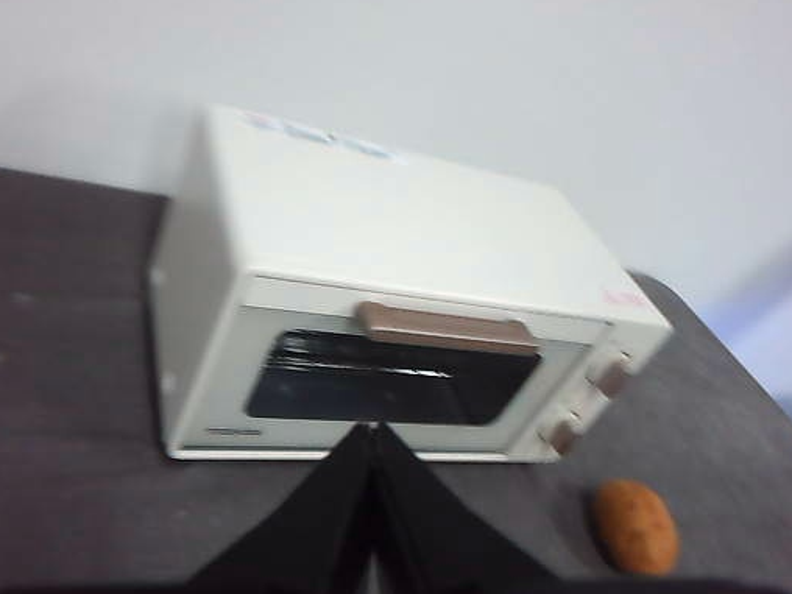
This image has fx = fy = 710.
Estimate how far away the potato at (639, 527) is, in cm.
61.4
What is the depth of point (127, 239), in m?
0.702
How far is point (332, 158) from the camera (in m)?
0.543
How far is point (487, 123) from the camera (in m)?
0.860
